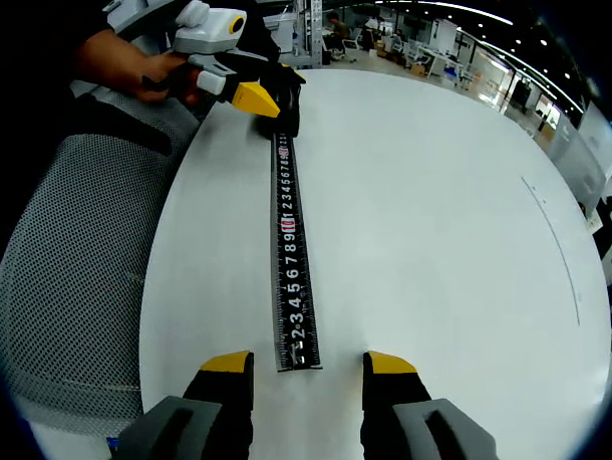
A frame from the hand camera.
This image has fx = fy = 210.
Depth to the spot at column 178, row 133, please. (in millimetres)
Answer:
267 mm
Tell me the distance between the camera and the spot at column 244, row 125. (in millimetres)
Answer:
274 mm
Which is closest to the camera between the spot at column 428, row 182 and the spot at column 422, row 105?
Answer:
the spot at column 428, row 182
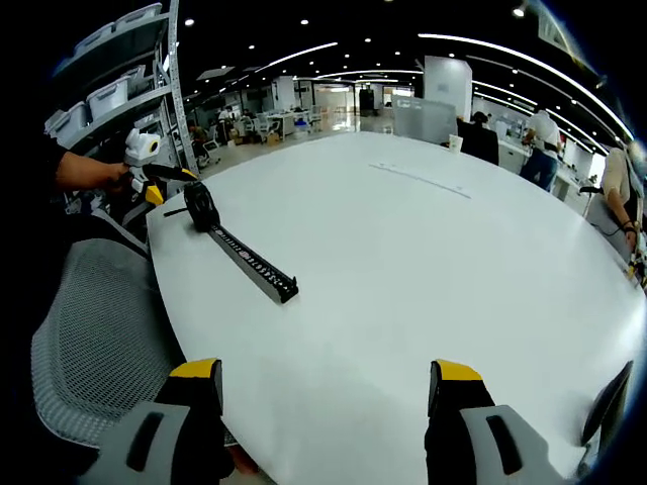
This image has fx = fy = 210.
Depth to the spot at column 393, row 407, please. (in millimetres)
Answer:
143 mm
Tell me the distance between the camera and the spot at column 193, row 210. (in millimetres)
Answer:
350 mm
Which is closest to the camera between the spot at column 170, row 170 and the spot at column 359, row 153?
Answer:
the spot at column 170, row 170
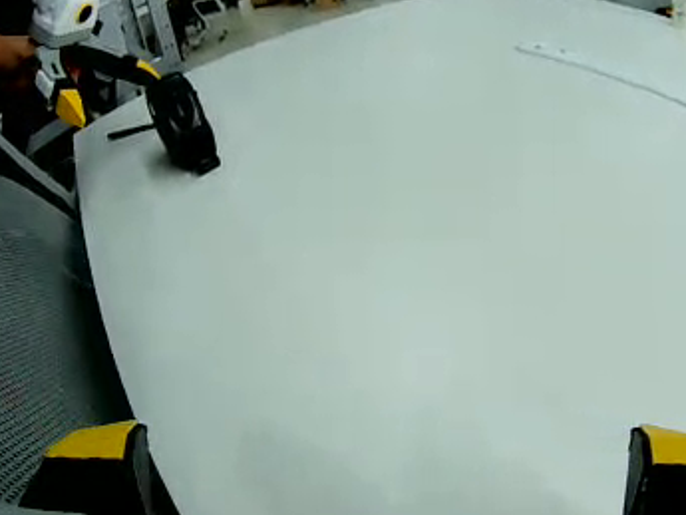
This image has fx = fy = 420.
Depth to the spot at column 446, row 450, please. (in millimetres)
Answer:
170 mm
Tell me the distance between the camera and the spot at column 609, row 350. (in millimetres)
Answer:
182 mm
Which is closest to the camera between the spot at column 337, row 508 and the spot at column 237, row 166?
Answer:
the spot at column 337, row 508
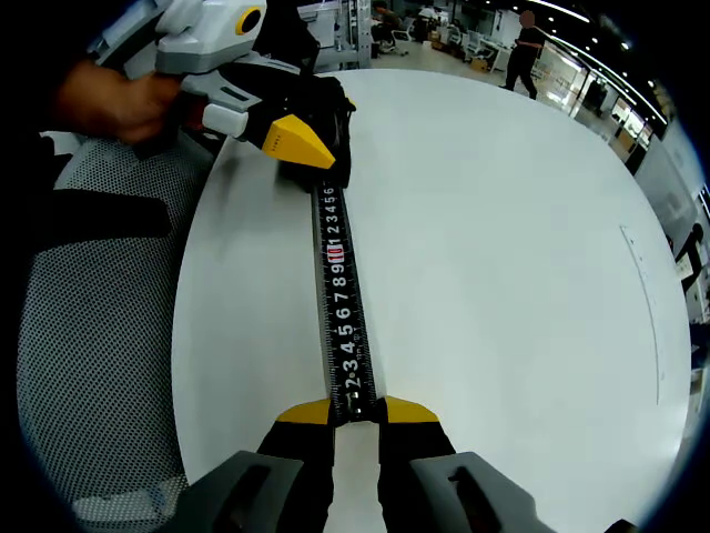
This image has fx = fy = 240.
Depth to the spot at column 241, row 132, please. (in millimetres)
Answer:
125 mm
Tell me the distance between the camera and the spot at column 180, row 141. (in millimetres)
Answer:
189 mm
Which is closest to the camera between the spot at column 223, row 307 and the spot at column 530, row 194?
Answer:
the spot at column 223, row 307
